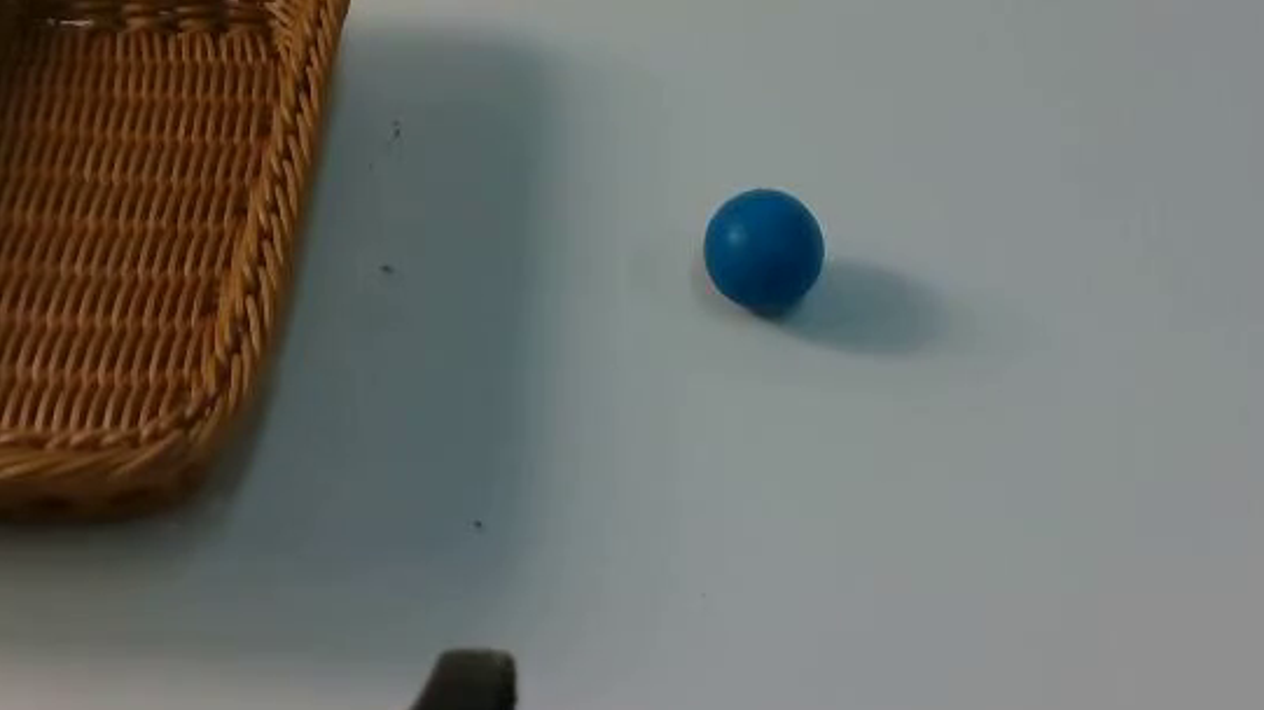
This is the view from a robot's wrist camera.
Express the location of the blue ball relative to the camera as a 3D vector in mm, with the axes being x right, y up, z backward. 67, 46, -490
